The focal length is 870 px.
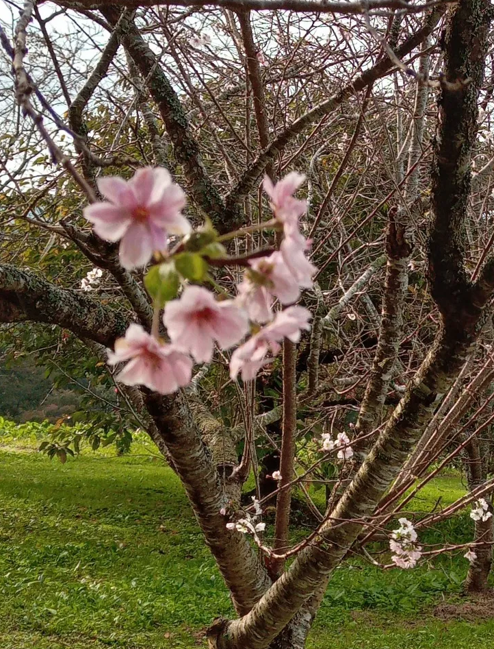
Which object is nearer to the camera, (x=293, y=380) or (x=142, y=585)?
(x=293, y=380)

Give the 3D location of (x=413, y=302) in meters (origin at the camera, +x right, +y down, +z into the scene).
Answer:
(0.88, -0.12, 4.55)

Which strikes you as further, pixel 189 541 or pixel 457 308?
pixel 189 541

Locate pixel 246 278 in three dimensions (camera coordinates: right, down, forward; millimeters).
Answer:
(0, -42, 794)

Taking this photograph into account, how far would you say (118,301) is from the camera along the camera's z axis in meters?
4.17

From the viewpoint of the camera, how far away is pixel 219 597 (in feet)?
24.1

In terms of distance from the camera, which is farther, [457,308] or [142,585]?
[142,585]

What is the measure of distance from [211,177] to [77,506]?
7.37 metres

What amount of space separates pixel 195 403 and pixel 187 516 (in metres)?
6.44

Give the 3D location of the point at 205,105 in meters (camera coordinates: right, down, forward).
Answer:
(-0.21, -1.11, 4.40)

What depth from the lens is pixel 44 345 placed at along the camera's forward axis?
8.22m

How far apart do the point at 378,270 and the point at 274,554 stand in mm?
1995

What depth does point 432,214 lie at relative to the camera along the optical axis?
2335mm

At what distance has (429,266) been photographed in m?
2.37

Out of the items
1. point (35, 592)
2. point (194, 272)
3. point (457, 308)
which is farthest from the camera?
point (35, 592)

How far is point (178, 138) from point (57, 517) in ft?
23.9

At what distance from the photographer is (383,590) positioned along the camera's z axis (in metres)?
7.67

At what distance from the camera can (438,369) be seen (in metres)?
2.36

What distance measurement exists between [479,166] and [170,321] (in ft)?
11.3

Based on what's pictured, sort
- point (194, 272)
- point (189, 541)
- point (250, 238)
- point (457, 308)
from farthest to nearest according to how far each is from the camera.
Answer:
point (189, 541), point (250, 238), point (457, 308), point (194, 272)

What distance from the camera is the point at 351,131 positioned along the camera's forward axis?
3.34 m

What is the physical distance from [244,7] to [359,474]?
164cm

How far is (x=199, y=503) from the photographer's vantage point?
2719mm
